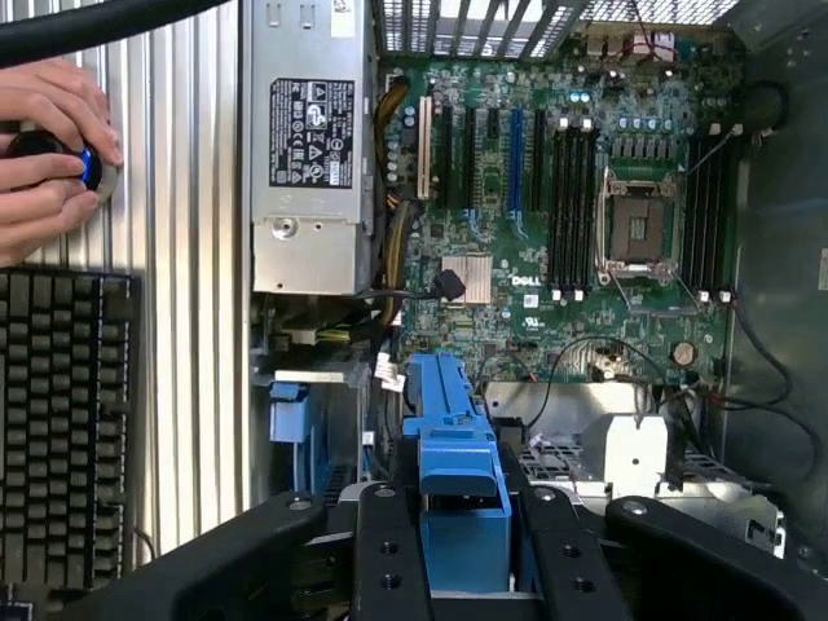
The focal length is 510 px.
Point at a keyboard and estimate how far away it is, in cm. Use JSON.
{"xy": [65, 414], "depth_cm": 45.6}
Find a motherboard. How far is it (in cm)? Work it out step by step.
Position in the image: (556, 194)
Endpoints: (560, 379), (564, 48)
Span in pixels = √((564 - 560)² + (379 - 48)²) = 331 px
Real span ≈ 29.9 cm
Distance = focal length × real span / span in pixels = 510 × 29.9 / 331 = 46.1 cm
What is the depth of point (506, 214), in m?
0.45
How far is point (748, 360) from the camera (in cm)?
44.6
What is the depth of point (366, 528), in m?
0.09
